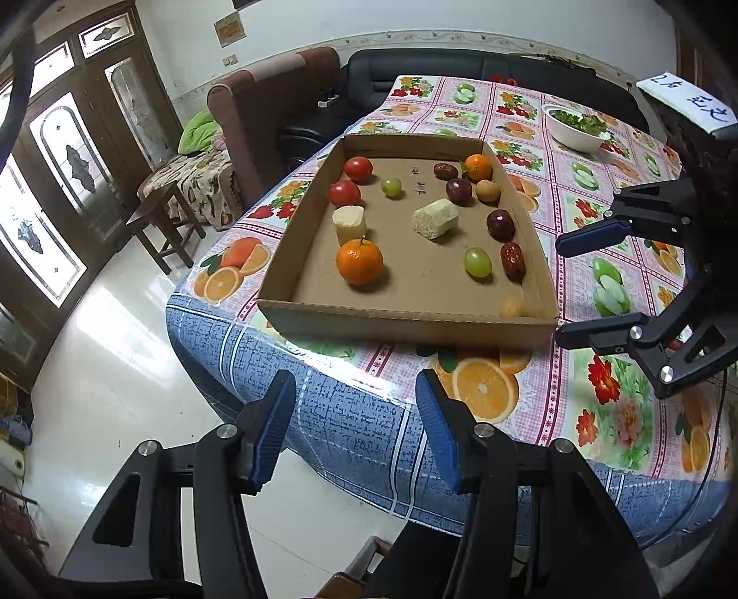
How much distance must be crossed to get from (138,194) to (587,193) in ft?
9.548

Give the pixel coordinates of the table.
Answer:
(613,258)

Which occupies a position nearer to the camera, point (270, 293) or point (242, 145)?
point (270, 293)

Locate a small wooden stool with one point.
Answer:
(161, 230)

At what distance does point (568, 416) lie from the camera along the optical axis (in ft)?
0.446

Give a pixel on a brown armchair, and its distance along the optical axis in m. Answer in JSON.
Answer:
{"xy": [271, 106], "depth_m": 1.154}

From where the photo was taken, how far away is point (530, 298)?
0.192 meters

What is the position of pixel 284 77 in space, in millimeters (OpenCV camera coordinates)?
(-372, -1185, 1115)

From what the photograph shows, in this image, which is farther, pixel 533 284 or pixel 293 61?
pixel 293 61

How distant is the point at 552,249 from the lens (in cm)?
23.3

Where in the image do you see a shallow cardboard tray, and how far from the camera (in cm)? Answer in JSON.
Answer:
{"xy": [406, 318], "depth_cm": 16.3}

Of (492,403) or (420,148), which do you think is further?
(420,148)

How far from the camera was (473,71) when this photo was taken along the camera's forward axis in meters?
1.033

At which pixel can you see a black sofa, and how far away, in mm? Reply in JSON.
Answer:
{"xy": [437, 69], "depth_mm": 1113}

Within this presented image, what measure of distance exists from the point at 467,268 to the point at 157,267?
84.75 inches

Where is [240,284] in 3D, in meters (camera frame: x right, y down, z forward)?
(-0.109, -0.017, 0.256)

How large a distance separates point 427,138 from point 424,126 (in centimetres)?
13.6

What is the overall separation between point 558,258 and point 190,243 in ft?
6.806

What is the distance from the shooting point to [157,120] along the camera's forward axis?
2.035 m

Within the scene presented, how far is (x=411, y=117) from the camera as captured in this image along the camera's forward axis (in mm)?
465

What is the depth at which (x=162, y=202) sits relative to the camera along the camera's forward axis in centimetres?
133.2

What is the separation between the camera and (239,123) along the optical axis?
3.472 ft
